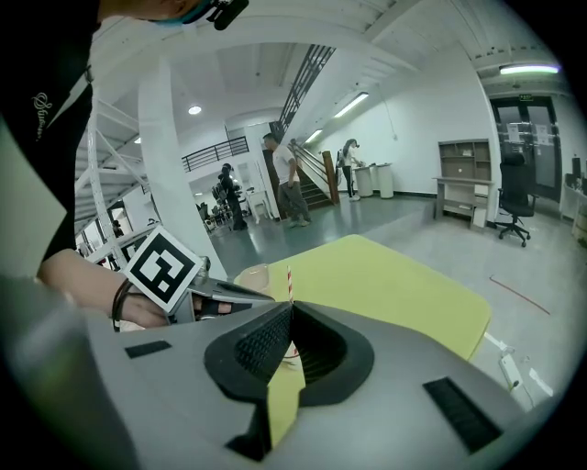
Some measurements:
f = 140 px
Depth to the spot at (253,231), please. 2.915 meters.
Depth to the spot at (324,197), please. 3.559 meters.
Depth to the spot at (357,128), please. 3.049 meters.
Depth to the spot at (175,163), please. 0.862 meters.
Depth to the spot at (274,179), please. 2.916 meters.
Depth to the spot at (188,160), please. 5.087 meters.
